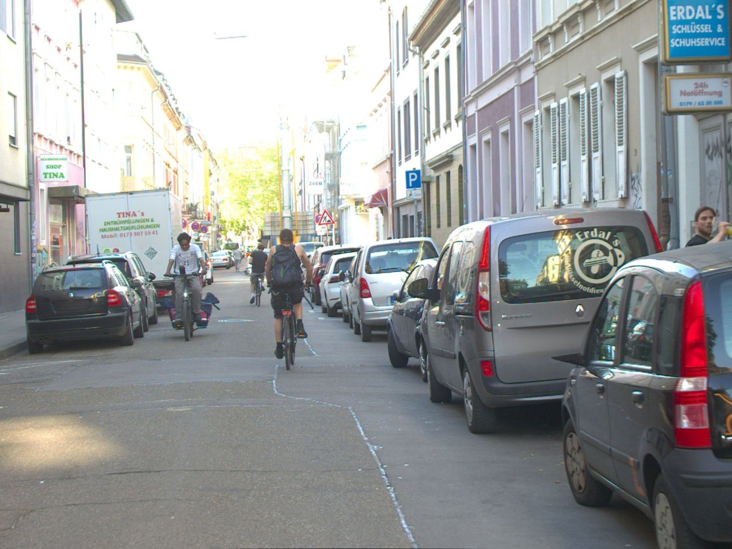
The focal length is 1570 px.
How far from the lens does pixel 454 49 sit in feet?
152

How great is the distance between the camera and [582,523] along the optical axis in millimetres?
8880

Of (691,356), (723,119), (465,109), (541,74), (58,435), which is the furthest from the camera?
(465,109)

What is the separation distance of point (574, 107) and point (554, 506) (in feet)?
62.7

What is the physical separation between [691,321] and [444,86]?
42.9 meters

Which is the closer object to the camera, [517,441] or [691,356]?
[691,356]

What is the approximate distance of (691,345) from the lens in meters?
6.90

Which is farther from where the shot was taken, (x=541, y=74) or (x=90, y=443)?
(x=541, y=74)

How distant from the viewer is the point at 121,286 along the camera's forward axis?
1010 inches

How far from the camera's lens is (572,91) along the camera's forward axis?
28.2m

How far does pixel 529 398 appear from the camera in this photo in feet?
40.4

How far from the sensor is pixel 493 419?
1260 centimetres

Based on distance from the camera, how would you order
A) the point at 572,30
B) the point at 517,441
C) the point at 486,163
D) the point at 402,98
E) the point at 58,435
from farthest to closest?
the point at 402,98 → the point at 486,163 → the point at 572,30 → the point at 58,435 → the point at 517,441

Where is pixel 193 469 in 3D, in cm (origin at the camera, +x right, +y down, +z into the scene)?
(-120, 135, 1091)

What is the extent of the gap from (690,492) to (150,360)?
15.6 metres

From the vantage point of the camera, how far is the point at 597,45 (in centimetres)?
2590

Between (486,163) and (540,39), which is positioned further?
(486,163)

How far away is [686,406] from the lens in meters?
6.69

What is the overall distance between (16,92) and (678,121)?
24.0 meters

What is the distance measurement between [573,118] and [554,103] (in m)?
2.21

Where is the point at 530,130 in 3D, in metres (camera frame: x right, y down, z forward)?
(3.41, -2.96, 32.55)

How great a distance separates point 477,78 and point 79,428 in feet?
91.8

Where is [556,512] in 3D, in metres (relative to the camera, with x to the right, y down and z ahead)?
(1.12, 1.39, 9.24)
